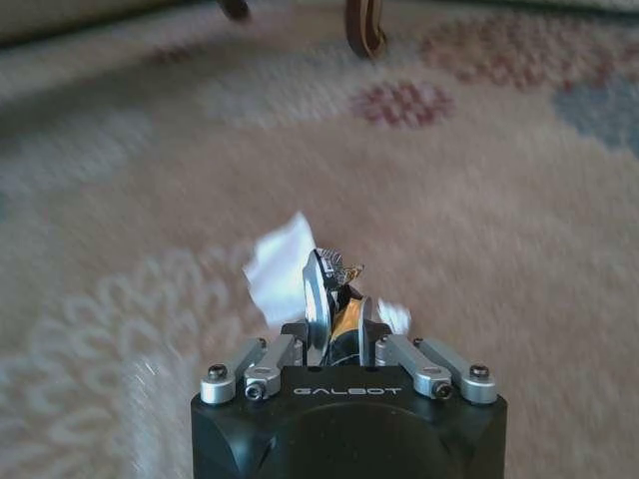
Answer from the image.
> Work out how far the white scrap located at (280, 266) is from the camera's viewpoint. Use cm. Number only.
42.6
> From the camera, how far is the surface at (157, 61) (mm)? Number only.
1159
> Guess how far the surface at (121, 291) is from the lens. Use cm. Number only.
47.7
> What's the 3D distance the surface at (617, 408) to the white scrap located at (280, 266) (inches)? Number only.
12.9
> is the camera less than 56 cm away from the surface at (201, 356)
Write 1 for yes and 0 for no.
1
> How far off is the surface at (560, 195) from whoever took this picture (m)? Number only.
0.525
